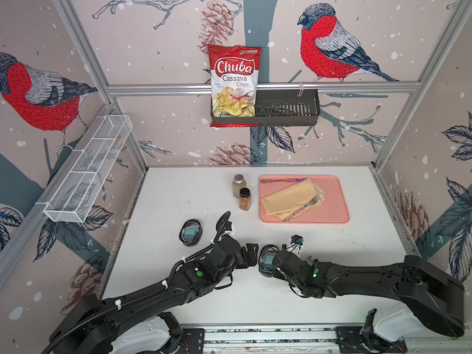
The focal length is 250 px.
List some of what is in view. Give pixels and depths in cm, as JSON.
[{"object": "teal charger plug", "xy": [189, 234], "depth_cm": 95.7}, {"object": "clear pouch black zipper", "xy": [190, 232], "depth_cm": 96.9}, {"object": "Chuba cassava chips bag", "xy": [234, 76], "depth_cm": 83.9}, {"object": "pink tray", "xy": [284, 198], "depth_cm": 109.2}, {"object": "shichimi spice jar", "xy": [239, 183], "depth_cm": 103.7}, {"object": "pink handled fork", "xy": [316, 198], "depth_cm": 107.6}]
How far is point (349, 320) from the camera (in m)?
0.793
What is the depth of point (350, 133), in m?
1.137
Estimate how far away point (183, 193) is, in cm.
112.1
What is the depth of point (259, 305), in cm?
82.5
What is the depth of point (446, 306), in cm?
43.3
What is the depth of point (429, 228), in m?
0.925
